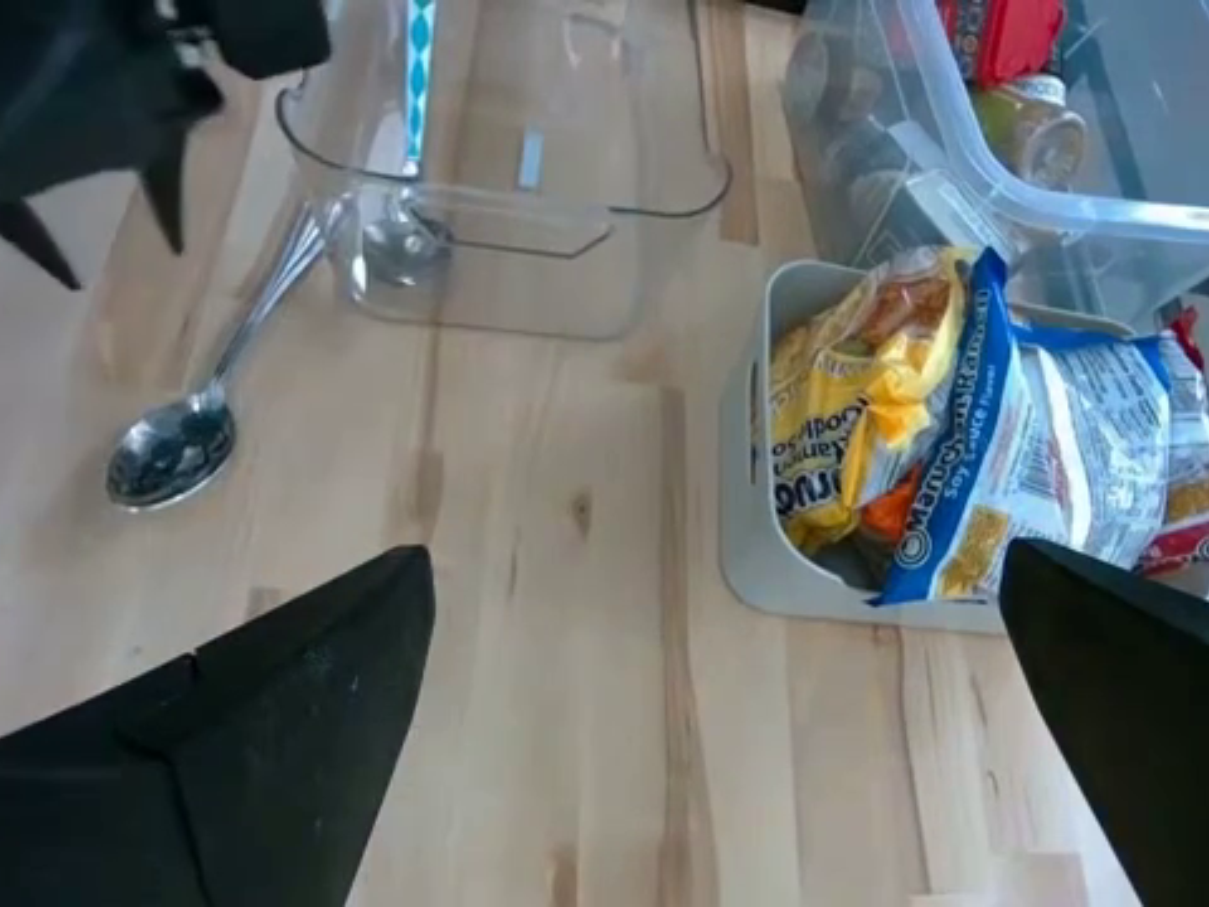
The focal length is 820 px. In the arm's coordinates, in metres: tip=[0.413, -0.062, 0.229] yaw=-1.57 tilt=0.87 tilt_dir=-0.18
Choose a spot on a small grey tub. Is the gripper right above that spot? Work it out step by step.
Small grey tub: at (797, 560)
Where the gripper would land: (559, 781)
Error right in the picture: about 0.077 m
Error up in the picture: about 0.070 m
Picture right, in the arm's axes = (cos(yaw), sin(yaw)) = (cos(-1.57), sin(-1.57)) = (0.001, -1.000)
Picture up, in the arm's axes = (-sin(yaw), cos(yaw)) = (1.000, 0.001)
Move = error right * picture right + error up * picture up = 0.077 * (0.001, -1.000) + 0.070 * (1.000, 0.001) = (0.070, -0.077) m
Goal = tip + move = (0.413, -0.062) + (0.070, -0.077) = (0.483, -0.139) m
Distance to move = sqrt(0.070^2 + (-0.077)^2) = 0.104 m
Lined up (within 0.02 m)? 0.104 >= 0.02, so no
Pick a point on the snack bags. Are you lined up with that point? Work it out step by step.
Snack bags: at (996, 442)
Where the gripper would land: (559, 781)
Error right in the picture: about 0.138 m
Error up in the picture: about 0.104 m
Picture right, in the arm's axes = (cos(yaw), sin(yaw)) = (cos(-1.57), sin(-1.57)) = (0.001, -1.000)
Picture up, in the arm's axes = (-sin(yaw), cos(yaw)) = (1.000, 0.001)
Move = error right * picture right + error up * picture up = 0.138 * (0.001, -1.000) + 0.104 * (1.000, 0.001) = (0.104, -0.138) m
Goal = tip + move = (0.413, -0.062) + (0.104, -0.138) = (0.517, -0.200) m
Distance to move = sqrt(0.104^2 + (-0.138)^2) = 0.173 m
Lined up (within 0.02 m)? 0.173 >= 0.02, so no
